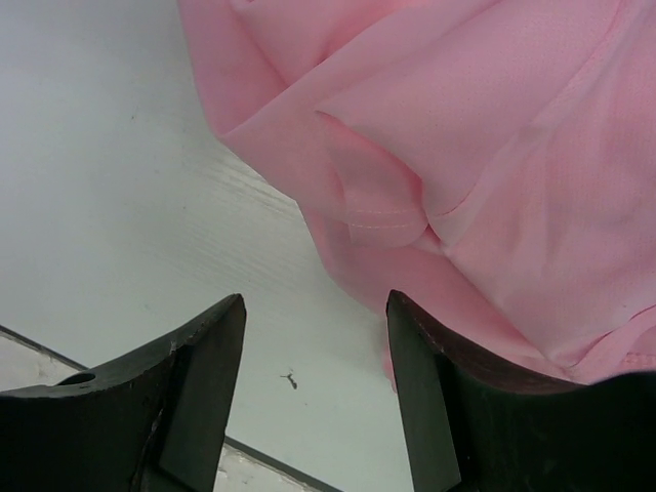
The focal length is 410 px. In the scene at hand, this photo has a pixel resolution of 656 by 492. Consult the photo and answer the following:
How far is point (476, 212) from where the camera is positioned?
0.486 feet

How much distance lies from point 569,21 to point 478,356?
4.06 inches

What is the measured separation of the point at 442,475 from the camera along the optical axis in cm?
8.0

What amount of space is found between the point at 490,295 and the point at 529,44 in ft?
0.331

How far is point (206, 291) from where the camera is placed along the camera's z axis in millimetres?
250

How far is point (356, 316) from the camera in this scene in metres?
0.236

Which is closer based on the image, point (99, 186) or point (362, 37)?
point (362, 37)

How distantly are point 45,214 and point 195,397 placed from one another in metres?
0.225

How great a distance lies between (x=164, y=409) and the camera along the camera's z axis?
0.255ft

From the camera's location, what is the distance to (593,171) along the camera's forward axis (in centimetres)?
14.8

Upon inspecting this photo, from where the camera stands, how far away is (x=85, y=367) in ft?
0.963

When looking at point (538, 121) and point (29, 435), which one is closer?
point (29, 435)

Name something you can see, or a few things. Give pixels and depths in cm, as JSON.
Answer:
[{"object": "pink cloth", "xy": [461, 133], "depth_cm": 12.6}]

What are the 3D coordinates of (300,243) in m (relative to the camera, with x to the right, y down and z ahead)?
(-0.016, -0.003, 0.227)

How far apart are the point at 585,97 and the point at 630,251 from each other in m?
0.067

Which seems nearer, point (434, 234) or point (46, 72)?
point (434, 234)

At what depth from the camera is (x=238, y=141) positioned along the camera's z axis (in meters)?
0.170

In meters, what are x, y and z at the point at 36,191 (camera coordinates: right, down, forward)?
(-0.183, -0.036, 0.249)
